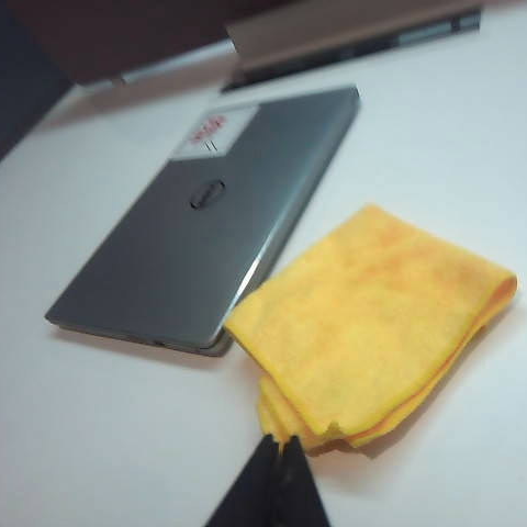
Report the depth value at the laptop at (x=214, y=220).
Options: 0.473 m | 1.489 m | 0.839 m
0.473 m
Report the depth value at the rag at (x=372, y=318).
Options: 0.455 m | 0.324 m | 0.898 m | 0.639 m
0.324 m
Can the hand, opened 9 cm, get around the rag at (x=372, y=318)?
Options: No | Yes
No
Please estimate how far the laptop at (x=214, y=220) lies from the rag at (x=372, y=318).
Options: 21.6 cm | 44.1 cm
21.6 cm
